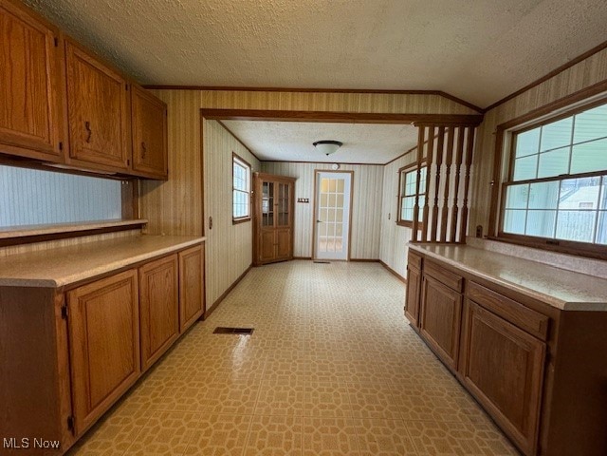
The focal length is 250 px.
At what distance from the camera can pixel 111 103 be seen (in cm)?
188

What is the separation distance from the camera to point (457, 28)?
1.67 metres

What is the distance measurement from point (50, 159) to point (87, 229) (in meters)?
0.67

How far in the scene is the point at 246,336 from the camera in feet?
8.21

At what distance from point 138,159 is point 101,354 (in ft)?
5.08

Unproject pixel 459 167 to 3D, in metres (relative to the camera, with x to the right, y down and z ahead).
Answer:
(1.69, -0.65, 2.75)

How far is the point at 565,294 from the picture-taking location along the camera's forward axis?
119 cm

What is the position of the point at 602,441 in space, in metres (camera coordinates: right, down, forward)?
(1.41, 1.00, 1.20)

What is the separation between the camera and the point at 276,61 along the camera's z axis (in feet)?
6.90

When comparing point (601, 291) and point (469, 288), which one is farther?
point (469, 288)

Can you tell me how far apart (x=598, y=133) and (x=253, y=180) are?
4559 millimetres

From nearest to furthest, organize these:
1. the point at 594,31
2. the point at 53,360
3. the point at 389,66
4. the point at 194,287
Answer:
the point at 53,360 < the point at 594,31 < the point at 389,66 < the point at 194,287

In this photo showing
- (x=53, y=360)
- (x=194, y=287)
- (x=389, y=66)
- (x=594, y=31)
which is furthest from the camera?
(x=194, y=287)

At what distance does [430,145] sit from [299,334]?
2.39 meters

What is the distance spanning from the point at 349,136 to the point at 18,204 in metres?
3.48

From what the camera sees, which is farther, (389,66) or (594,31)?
(389,66)

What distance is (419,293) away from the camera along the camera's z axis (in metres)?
2.53

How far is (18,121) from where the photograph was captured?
1.28 metres

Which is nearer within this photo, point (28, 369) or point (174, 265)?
point (28, 369)

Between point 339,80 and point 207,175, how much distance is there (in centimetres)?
167

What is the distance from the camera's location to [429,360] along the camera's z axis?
2.20 metres

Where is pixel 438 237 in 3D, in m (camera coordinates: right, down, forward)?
(1.69, 0.11, 3.19)

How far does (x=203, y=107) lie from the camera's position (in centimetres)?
261
